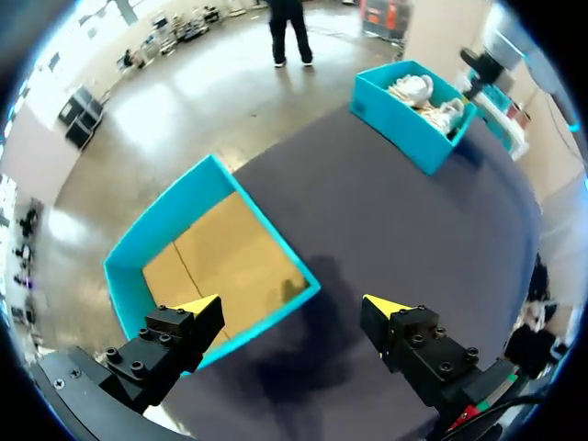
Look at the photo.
Of the spot at pixel 330,95 and the spot at pixel 427,235, which is a longer way from the camera?
The spot at pixel 330,95

Work out whether the spot at pixel 356,141 or the spot at pixel 350,90 is the more distant one.
The spot at pixel 350,90

Does the gap between the lens and the spot at pixel 158,195 exceed 10 feet?
No

Find the depth of the spot at pixel 354,299. Give it in feet. Round it.
1 foot

Find the distance between the spot at pixel 329,71 and the camera. Give it in feet. Round it.
6 feet

Tell me how far it is between the spot at pixel 356,141 and the spot at pixel 350,90. Give it in feet. Round it.
6 feet

